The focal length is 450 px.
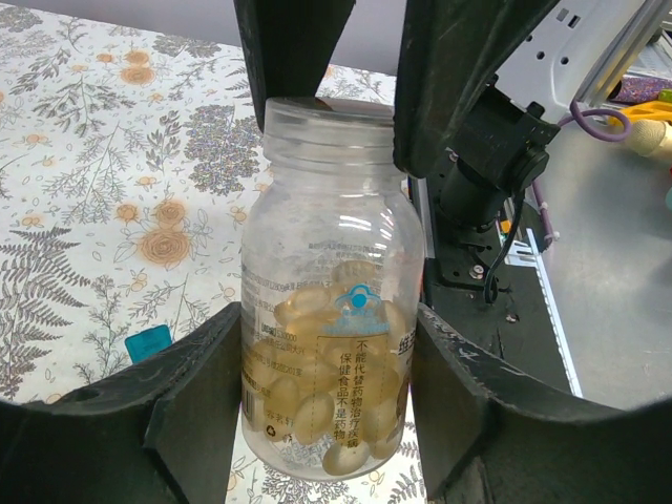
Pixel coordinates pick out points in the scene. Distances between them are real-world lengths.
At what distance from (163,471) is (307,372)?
0.045 m

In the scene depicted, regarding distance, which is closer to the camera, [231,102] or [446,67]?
[446,67]

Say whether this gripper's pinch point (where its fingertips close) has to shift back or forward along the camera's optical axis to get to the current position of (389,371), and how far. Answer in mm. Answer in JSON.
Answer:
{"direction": "back", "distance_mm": 33}

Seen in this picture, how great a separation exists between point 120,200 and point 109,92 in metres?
0.180

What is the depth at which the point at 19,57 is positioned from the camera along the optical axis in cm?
54.7

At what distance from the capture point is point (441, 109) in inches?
3.89

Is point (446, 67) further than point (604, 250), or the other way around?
point (604, 250)

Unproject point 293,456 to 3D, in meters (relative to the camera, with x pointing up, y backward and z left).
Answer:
(-0.054, -0.119, 0.011)

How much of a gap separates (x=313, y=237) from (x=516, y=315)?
366mm

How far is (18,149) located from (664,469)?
55.7 centimetres

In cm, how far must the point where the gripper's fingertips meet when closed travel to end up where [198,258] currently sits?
28.6

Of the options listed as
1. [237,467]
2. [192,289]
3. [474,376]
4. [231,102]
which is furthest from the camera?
[231,102]

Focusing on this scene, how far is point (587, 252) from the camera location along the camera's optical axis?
0.498m

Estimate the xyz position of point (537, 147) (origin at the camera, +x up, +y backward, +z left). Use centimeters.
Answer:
(8.8, -38.0, -16.9)

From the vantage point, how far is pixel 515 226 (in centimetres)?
42.7

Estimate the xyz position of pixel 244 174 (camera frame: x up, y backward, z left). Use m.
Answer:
(0.083, -0.484, 0.099)

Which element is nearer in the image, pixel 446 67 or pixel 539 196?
pixel 446 67

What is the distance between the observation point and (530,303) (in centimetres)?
43.4

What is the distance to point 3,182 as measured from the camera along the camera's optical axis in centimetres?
42.4

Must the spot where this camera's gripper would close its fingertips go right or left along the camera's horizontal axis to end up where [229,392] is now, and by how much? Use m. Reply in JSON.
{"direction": "left", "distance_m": 0.024}

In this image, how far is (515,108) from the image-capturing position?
0.367m

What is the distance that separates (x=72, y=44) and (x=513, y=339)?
2.083 feet

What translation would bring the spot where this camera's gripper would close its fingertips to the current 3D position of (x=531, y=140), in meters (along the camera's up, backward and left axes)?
(0.112, -0.221, -0.164)

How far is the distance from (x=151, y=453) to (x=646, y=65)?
1.045m

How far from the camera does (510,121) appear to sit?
1.214 feet

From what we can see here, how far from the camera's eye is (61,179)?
0.439 m

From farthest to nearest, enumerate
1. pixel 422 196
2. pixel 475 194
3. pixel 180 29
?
pixel 180 29
pixel 422 196
pixel 475 194
